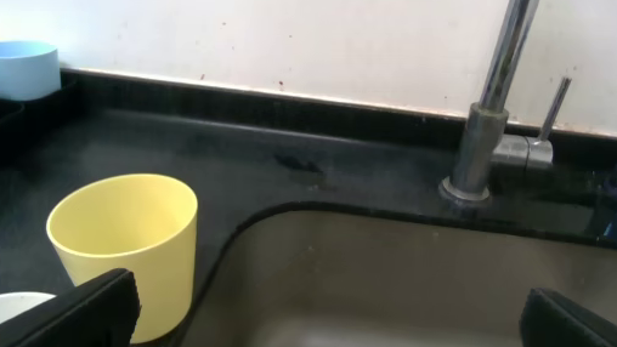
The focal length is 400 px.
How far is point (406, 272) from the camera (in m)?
0.42
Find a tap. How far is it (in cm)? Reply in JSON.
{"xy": [490, 148], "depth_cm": 38.9}
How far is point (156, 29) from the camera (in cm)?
47.9
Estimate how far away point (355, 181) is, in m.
0.43
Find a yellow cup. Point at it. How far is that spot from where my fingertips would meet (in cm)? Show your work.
Where the fingertips would meet: at (331, 301), depth ≈ 9.7 cm
Yellow cup: at (122, 223), depth ≈ 25.8 cm
Ahead = object depth − fingertip depth = 25.8 − 9.7 = 16.1 cm
Right of the fingertips ≈ -13.6 cm
Down from the fingertips ≈ 0.7 cm
Distance = √(ahead² + right² + down²) = √(16.1² + (-13.6)² + 0.7²) = 21.1 cm
